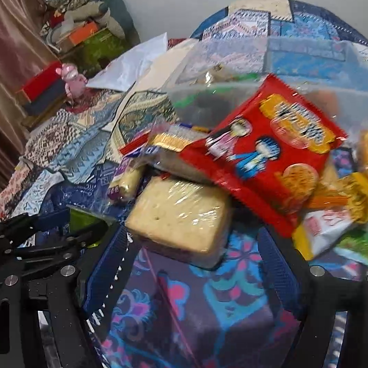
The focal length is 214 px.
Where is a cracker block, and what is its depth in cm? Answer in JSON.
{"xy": [180, 217], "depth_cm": 15.6}
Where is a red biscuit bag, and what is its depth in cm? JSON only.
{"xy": [270, 150], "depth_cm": 13.7}
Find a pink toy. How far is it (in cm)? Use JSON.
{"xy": [72, 78], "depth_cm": 85.0}
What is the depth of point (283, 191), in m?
0.125
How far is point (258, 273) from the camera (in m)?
0.143
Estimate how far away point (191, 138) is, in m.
0.157
